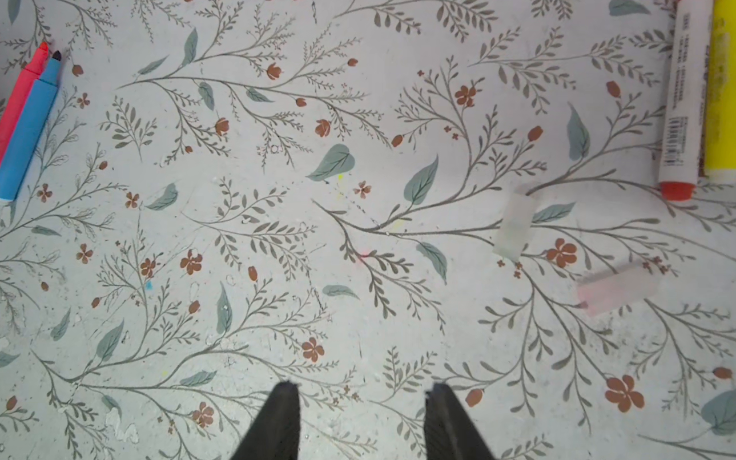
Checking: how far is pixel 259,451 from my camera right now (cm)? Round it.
approx. 7 centimetres

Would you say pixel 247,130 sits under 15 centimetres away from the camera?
no

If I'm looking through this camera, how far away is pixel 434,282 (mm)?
approx. 242 millimetres

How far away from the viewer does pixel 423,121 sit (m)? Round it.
approx. 0.24 metres

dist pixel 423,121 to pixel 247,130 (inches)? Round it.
approx. 5 inches

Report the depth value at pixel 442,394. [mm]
approx. 90 millimetres

